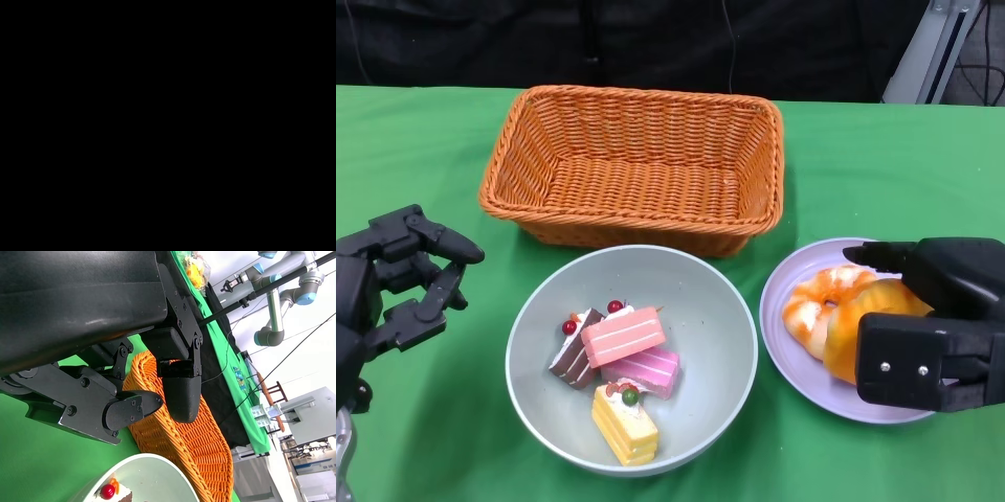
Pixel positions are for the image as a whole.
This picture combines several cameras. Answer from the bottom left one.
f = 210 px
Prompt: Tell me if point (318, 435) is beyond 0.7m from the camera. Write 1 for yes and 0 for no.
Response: 1

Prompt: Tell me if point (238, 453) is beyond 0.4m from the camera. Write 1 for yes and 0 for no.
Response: 1

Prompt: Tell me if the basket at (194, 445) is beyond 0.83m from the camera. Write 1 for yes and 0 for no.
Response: 0

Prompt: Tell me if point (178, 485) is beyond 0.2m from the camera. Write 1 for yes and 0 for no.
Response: 1

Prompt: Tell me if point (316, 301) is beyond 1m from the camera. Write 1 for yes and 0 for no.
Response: 1

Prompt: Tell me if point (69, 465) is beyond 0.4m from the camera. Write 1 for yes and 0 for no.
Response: 0

